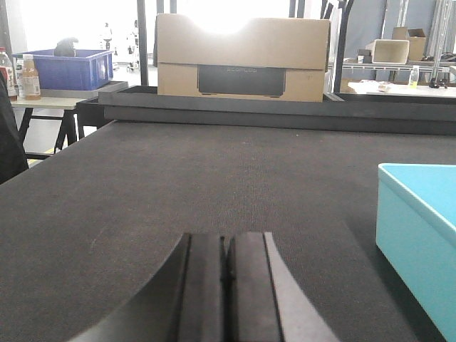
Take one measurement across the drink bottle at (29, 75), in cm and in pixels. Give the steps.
Real size: about 20.3 cm
Opposite edges: (27, 54), (32, 99)
Apparent size = sqrt((32 - 27)^2 + (99 - 54)^2) = 45 px
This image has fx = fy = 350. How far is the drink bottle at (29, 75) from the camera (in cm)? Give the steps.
Depth = focal length * real size / apparent size = 350 * 20.3 / 45 = 157.9 cm
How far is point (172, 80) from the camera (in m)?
1.03
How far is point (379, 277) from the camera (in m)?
0.38
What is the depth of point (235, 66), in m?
1.02
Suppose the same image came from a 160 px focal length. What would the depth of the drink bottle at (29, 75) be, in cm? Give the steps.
Depth = focal length * real size / apparent size = 160 * 20.3 / 45 = 72.2 cm
